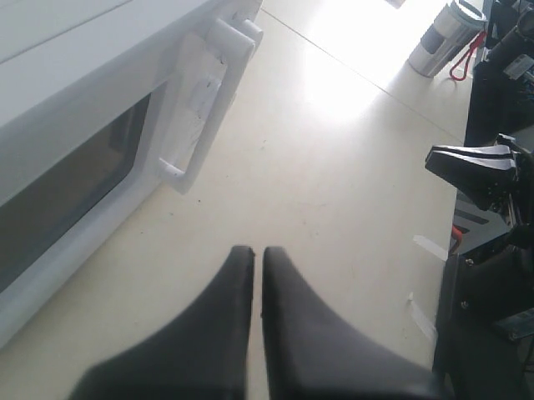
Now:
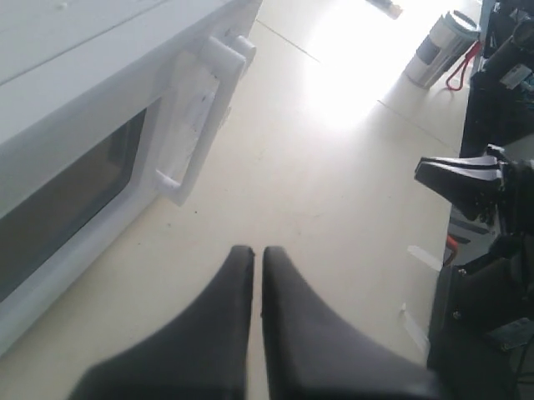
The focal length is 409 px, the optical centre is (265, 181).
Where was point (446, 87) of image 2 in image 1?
[450, 77]
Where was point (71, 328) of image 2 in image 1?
[74, 319]
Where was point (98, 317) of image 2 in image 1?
[102, 308]
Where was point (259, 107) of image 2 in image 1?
[262, 96]
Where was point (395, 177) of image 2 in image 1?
[400, 167]
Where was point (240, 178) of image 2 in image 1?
[244, 168]
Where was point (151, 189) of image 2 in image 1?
[154, 178]
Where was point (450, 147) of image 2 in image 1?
[455, 137]
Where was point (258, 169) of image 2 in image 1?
[262, 158]
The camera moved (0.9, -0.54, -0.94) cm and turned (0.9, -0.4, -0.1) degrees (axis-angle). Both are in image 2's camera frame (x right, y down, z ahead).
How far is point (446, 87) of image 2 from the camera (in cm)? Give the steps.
Match in image 1: (450, 77)
Lens distortion: small
Corrected for the turn = (450, 77) rotated by (-0.9, 0.4, 0.1) degrees = (453, 84)
Parallax in x = 453 - 446 = 7 px, too small to triangulate
Estimated depth ≈ 92.7 cm
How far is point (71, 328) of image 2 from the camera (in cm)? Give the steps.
Match in image 1: (74, 319)
Lens distortion: small
Corrected for the turn = (74, 319) rotated by (-0.9, 0.4, 0.1) degrees = (76, 325)
Parallax in x = 76 - 71 = 5 px, too small to triangulate
Estimated depth ≈ 37.3 cm
